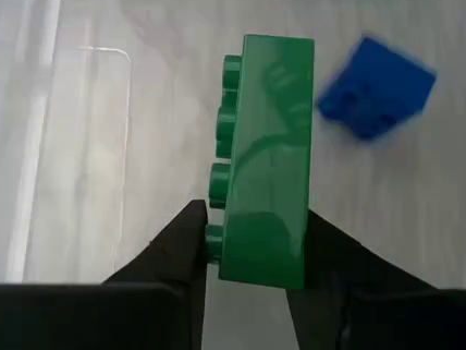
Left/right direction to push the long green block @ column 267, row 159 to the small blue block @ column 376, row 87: right.
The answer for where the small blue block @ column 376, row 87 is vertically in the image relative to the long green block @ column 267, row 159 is up.
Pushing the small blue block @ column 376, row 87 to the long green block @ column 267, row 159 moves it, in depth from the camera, closer
